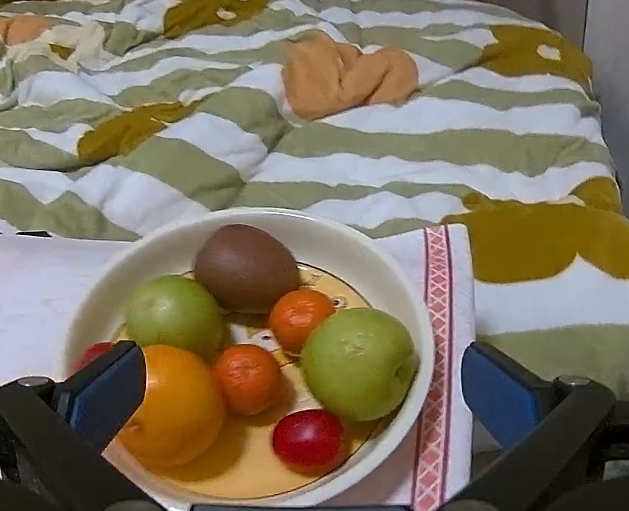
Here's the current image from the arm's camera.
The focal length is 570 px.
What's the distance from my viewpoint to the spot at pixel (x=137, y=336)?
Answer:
28.6cm
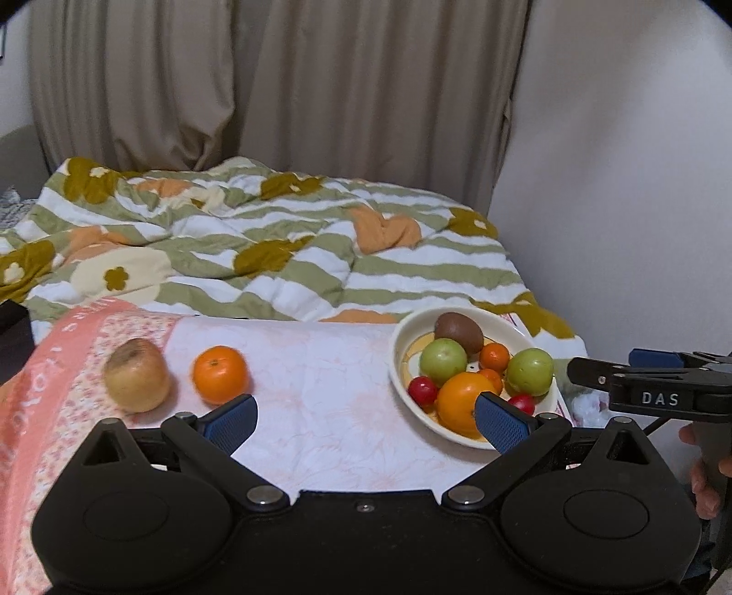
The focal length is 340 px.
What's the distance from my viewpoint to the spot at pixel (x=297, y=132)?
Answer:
125.3cm
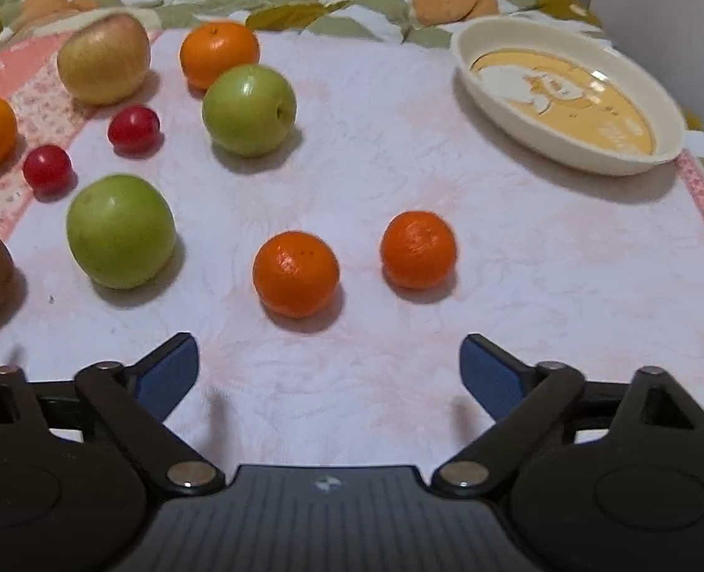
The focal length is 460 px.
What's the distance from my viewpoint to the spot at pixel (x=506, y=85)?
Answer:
32.4cm
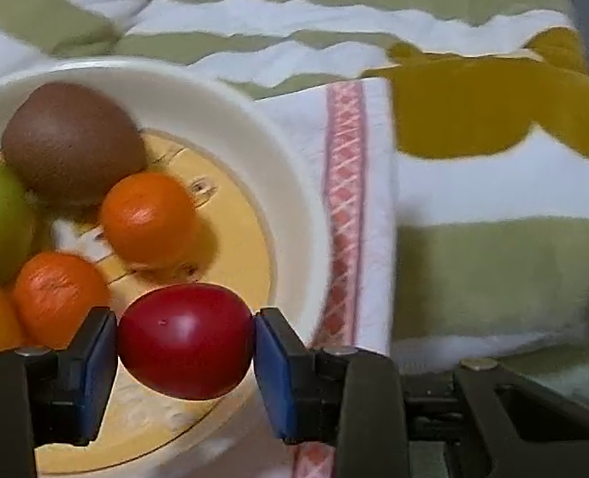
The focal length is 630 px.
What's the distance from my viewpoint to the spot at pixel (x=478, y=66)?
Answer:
45.8cm
